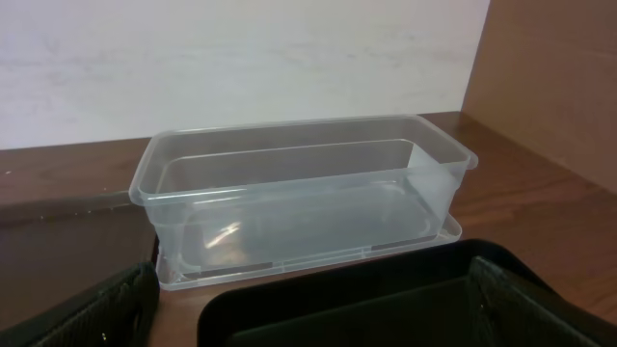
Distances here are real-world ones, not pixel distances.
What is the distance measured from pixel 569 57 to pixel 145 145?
70.3 cm

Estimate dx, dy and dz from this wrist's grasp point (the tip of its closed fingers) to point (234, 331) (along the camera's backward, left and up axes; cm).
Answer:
(-15.4, 5.6, -9.2)

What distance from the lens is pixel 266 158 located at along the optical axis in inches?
14.79

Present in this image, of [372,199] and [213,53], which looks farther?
[213,53]

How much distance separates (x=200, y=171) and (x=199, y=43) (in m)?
0.27

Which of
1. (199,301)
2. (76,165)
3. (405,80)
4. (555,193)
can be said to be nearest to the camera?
(199,301)

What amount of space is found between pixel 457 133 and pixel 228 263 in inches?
19.90

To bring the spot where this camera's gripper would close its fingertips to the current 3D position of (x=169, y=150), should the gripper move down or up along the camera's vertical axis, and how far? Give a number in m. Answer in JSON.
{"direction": "up", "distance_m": 0.058}

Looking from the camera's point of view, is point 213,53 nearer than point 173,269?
No

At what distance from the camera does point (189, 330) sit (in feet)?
0.83

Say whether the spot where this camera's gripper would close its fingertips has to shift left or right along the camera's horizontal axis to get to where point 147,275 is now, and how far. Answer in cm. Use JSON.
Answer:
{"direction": "left", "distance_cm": 4.6}

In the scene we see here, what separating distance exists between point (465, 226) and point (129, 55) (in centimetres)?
55.5

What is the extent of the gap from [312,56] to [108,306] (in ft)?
1.83

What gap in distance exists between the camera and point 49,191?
42.4 cm

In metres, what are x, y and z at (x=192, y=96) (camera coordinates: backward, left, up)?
(-0.557, 0.202, 0.134)

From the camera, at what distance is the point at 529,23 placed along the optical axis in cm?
53.4

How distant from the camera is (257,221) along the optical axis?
0.28 m

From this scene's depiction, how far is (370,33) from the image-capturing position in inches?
22.75

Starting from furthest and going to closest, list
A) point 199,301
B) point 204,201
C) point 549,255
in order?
point 549,255, point 199,301, point 204,201

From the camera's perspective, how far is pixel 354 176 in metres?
0.28

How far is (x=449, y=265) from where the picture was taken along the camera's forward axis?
288 millimetres

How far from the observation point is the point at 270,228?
0.955 ft

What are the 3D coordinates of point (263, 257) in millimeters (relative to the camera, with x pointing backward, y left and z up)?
(-308, 41, -85)

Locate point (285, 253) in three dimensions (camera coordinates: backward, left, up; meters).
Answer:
(-0.310, 0.019, -0.080)

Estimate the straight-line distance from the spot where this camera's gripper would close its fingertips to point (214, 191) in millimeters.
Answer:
174

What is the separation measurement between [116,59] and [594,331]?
2.003ft

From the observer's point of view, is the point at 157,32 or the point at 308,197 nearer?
the point at 308,197
